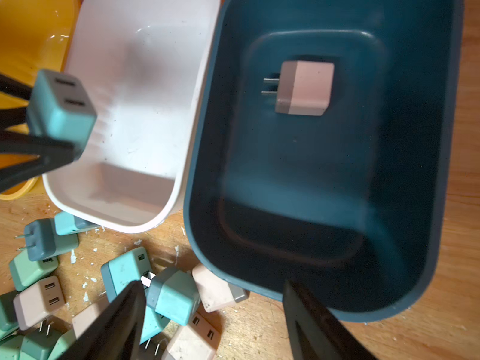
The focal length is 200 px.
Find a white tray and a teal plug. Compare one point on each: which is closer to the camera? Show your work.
White tray: at (139, 53), depth ≈ 27.5 cm
Teal plug: at (60, 111), depth ≈ 12.2 cm
Depths: 12.2 < 27.5
Closer to the camera: teal plug
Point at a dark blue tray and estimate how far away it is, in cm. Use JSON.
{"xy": [315, 197], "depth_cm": 19.6}
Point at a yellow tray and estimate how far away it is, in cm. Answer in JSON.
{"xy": [28, 28], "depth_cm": 30.1}
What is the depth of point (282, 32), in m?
0.219
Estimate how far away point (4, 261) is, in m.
0.306
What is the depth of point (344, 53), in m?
0.203
